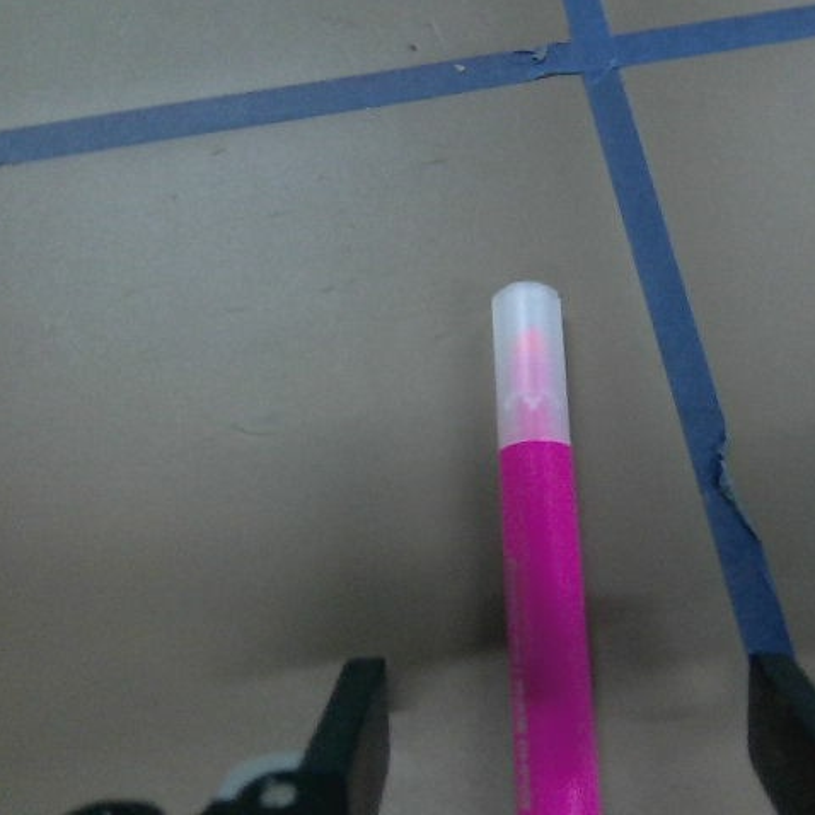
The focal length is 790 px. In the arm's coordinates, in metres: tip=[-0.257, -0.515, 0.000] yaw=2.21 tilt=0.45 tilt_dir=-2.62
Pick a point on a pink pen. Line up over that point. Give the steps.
Pink pen: pixel (548, 575)
Spot straight below the gripper: (564, 691)
Gap right in the picture ≈ -0.004 m
Gap up in the picture ≈ 0.022 m
Picture right, in the arm's axes = (cos(yaw), sin(yaw)) = (cos(2.21), sin(2.21)) = (-0.597, 0.803)
Picture up, in the arm's axes = (-sin(yaw), cos(yaw)) = (-0.803, -0.597)
Move = gap right * picture right + gap up * picture up = -0.004 * (-0.597, 0.803) + 0.022 * (-0.803, -0.597) = (-0.015, -0.016) m
Target = tip + move = (-0.257, -0.515) + (-0.015, -0.016) = (-0.272, -0.531) m
Distance to move = sqrt((-0.015)^2 + (-0.016)^2) = 0.022 m
Lined up before the move (within 0.02 m)? 0.022 >= 0.02, so no
